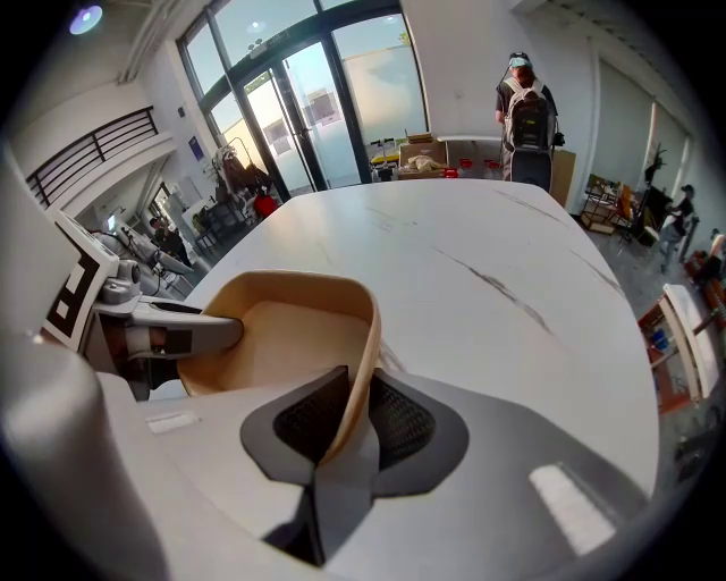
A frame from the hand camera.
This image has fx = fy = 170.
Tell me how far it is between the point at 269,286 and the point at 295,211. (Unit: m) Roughly 0.334 meters in a straight line.
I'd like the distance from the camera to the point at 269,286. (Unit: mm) About 132 millimeters from the camera.
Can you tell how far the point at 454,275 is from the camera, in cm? Estimated at 15.3 centimeters.
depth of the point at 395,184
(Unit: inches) Around 13.9 inches.
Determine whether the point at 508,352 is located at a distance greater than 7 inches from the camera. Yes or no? No.
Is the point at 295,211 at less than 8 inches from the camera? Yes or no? No.
